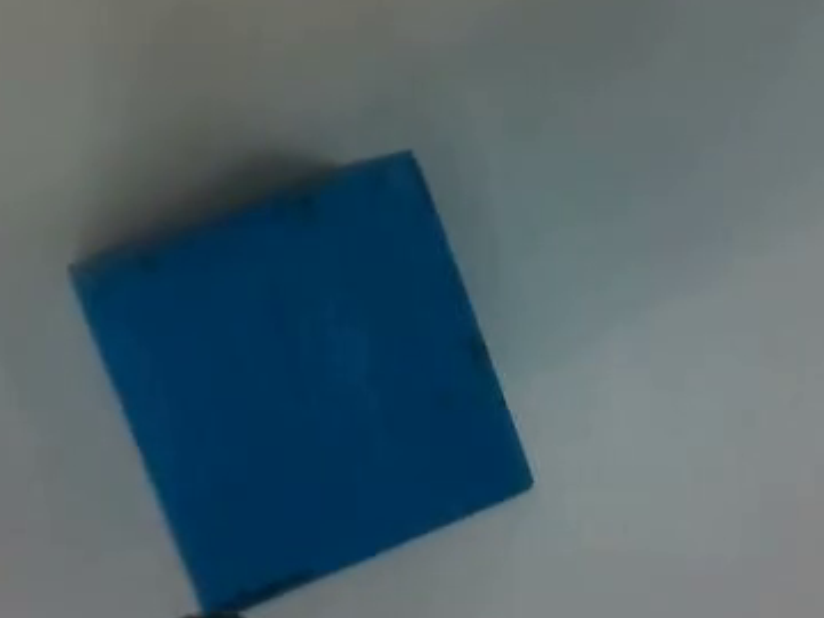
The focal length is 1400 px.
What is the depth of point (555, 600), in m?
0.243
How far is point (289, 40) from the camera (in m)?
0.230
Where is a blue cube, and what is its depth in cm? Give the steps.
Pixel: (296, 358)
Edges: (241, 211), (371, 554)
Size in the image = sqrt((371 - 241)^2 + (554 - 211)^2) = 367 px
Real size: about 4.9 cm
Depth = focal length * real size / size in the image = 1400 * 4.9 / 367 = 18.7 cm
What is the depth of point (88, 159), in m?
0.226
